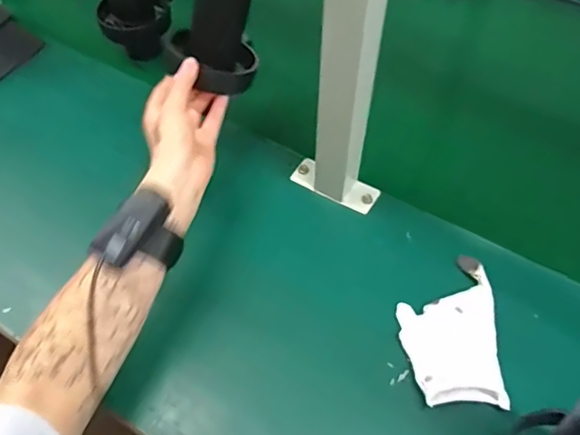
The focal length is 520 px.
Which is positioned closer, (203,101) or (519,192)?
(203,101)

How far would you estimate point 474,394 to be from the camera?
0.45 meters

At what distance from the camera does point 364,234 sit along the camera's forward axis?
56.4 centimetres

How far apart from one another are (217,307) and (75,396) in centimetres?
16.6

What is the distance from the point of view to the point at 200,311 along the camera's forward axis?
0.52 m

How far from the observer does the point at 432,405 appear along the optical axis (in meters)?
0.45

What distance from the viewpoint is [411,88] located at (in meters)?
1.09

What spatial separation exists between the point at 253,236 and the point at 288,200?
0.06 m

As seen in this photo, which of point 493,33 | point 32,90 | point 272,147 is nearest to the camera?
point 272,147

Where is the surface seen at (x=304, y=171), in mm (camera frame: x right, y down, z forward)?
(18, -54, 611)

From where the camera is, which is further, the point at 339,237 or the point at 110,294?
the point at 339,237

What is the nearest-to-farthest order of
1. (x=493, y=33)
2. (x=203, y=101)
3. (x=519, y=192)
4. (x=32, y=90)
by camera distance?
(x=203, y=101), (x=32, y=90), (x=493, y=33), (x=519, y=192)

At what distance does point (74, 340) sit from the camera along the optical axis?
1.301ft

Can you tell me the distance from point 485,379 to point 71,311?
0.35 meters

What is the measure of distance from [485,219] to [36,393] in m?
1.28

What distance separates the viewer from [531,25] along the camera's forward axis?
3.013ft

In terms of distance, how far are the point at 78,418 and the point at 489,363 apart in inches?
13.70

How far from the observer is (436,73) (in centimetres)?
105.8

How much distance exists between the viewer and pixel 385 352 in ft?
1.61

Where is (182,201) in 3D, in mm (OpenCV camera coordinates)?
(-100, -15, 478)

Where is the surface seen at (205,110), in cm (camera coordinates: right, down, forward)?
(-9.1, -11.5, 55.6)

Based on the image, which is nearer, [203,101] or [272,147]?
[203,101]

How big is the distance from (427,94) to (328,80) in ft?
2.35
